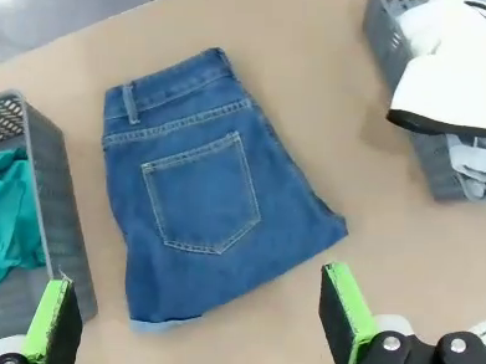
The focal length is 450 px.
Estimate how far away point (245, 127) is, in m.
0.554
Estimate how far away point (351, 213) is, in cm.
53.0
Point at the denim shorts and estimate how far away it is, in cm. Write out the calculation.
Pixel: (216, 210)
Edge pixels: (142, 79), (248, 290)
Apparent span = sqrt((248 - 142)**2 + (290 - 79)**2) = 236 px
Physical span ~ 29.5 cm
Depth = focal length * physical span / apparent span = 450 * 29.5 / 236 = 56.2 cm
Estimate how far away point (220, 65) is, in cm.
57.0
